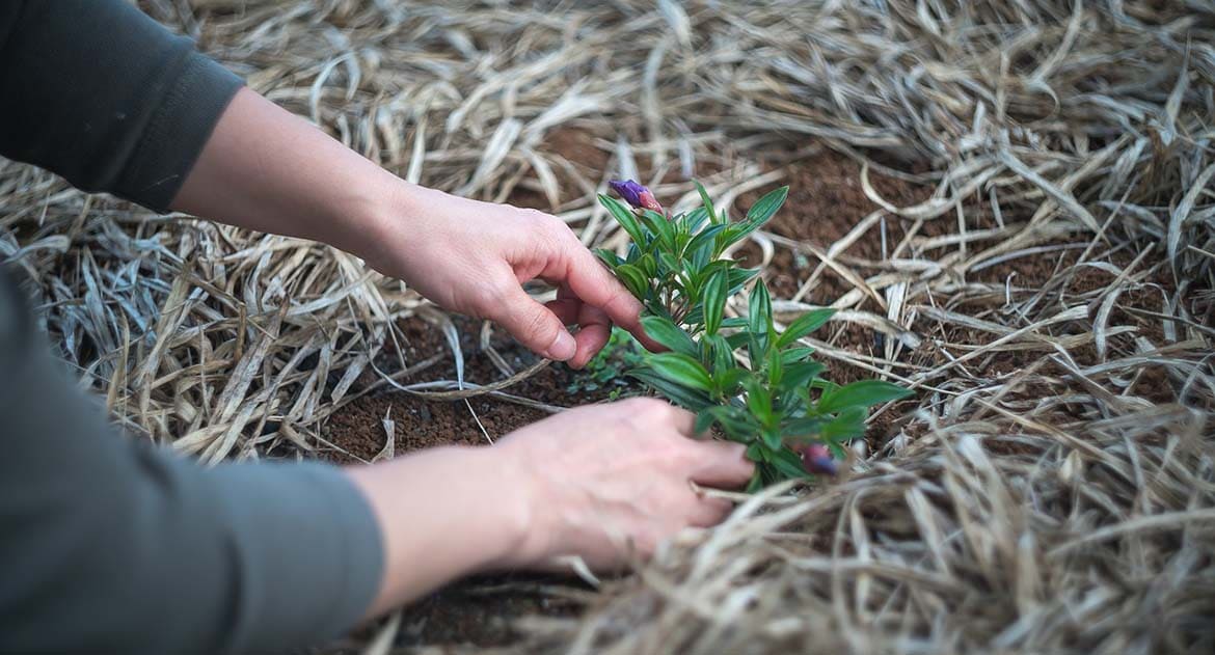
By my estimate, the small plant seen at (733, 347) is 0.793 metres from the camera.
Of the two, the point at (1020, 136) and the point at (410, 560), the one nearest the camera is the point at (410, 560).
From the viewpoint of this photo, the point at (7, 207) is 1.044 metres away.
The z-distance from the camera to the point at (1123, 171) is 1.019 metres.
Going straight from the small plant seen at (733, 347) to the point at (7, 207) covers 0.622 metres.
Between the point at (1123, 171) and the point at (1020, 136), the distance is 0.099 metres.
